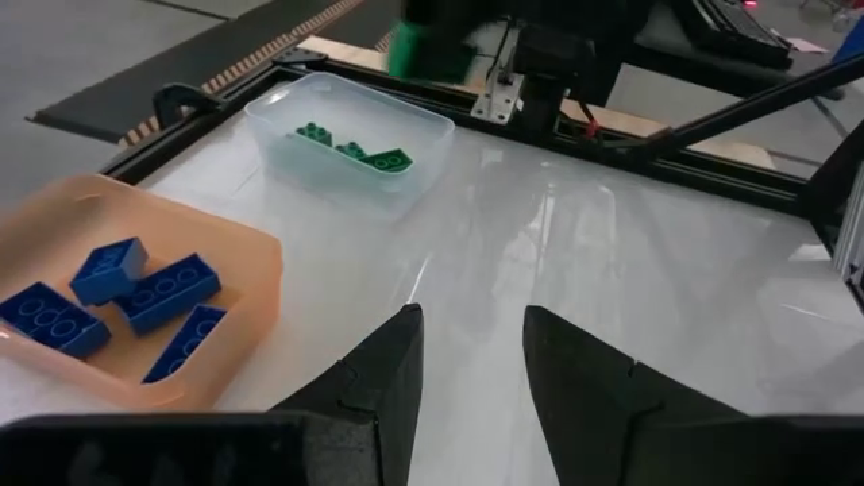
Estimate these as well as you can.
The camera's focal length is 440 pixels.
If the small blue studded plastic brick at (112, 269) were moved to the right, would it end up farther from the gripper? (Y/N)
N
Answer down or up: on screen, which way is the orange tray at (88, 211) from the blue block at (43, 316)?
Up
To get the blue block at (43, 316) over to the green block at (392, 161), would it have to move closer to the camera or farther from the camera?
Farther
